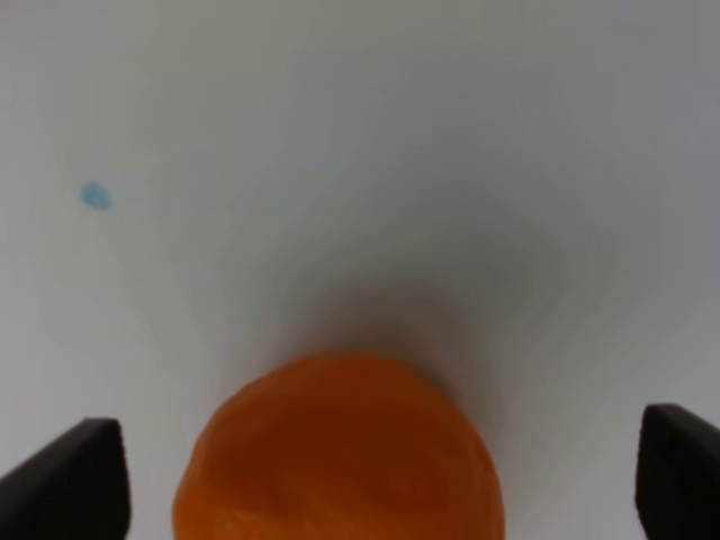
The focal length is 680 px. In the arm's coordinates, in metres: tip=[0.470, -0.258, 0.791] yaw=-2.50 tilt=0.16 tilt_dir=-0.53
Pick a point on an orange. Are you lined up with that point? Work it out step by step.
Orange: at (341, 447)
Where the gripper would land: (388, 373)
Gap right in the image ≈ -0.010 m
Gap up in the image ≈ -0.008 m
Image right, in the arm's axes = (cos(yaw), sin(yaw)) = (cos(-2.50), sin(-2.50)) = (-0.801, -0.598)
Image up, in the arm's axes = (-sin(yaw), cos(yaw)) = (0.598, -0.801)
Move = gap right * image right + gap up * image up = -0.010 * (-0.801, -0.598) + (-0.008) * (0.598, -0.801) = (0.003, 0.012) m
New position = tip + move = (0.470, -0.258) + (0.003, 0.012) = (0.473, -0.246) m
Distance to move = sqrt(0.003^2 + 0.012^2) = 0.012 m
Lined up (within 0.02 m)? 0.012 < 0.02, so yes
